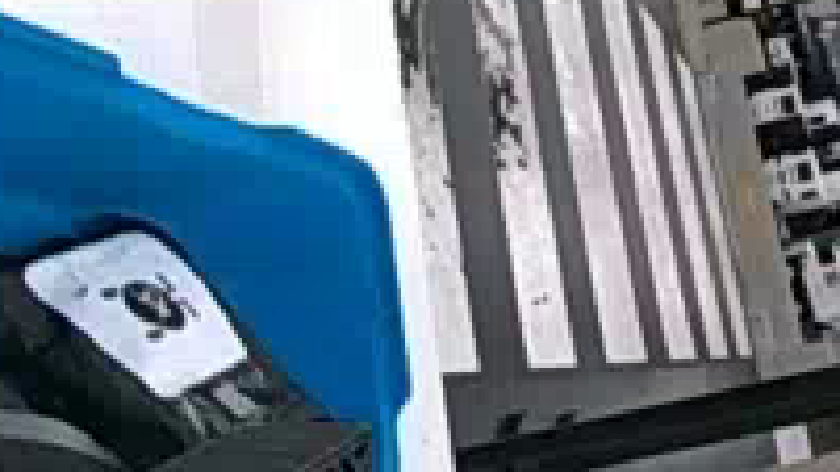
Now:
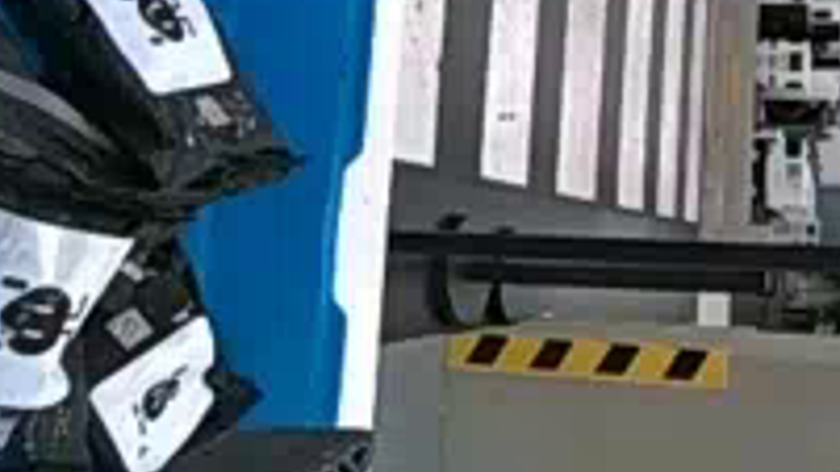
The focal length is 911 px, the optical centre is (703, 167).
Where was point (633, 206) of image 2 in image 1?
[685, 357]
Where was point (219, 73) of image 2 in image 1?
[233, 353]
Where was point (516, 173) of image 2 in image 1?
[563, 355]
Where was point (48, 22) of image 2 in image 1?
[19, 351]
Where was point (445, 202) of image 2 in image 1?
[500, 404]
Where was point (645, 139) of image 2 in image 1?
[680, 286]
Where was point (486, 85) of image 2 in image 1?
[513, 274]
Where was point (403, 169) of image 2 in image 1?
[452, 382]
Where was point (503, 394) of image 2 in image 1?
out of view
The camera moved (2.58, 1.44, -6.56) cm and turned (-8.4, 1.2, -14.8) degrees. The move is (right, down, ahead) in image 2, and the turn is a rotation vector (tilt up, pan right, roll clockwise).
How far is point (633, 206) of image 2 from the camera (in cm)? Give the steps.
In image 1: (685, 357)
Lens distortion: small
Corrected for the turn = (685, 357) rotated by (8.4, -1.2, 14.8) degrees = (636, 209)
Parallax in x = 636 - 633 = 3 px, too small to triangulate
Estimated depth ≈ 475.8 cm
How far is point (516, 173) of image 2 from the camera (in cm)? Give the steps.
In image 1: (563, 355)
Lens distortion: small
Corrected for the turn = (563, 355) rotated by (8.4, -1.2, 14.8) degrees = (520, 177)
Parallax in x = 520 - 516 = 4 px, too small to triangulate
Estimated depth ≈ 304.1 cm
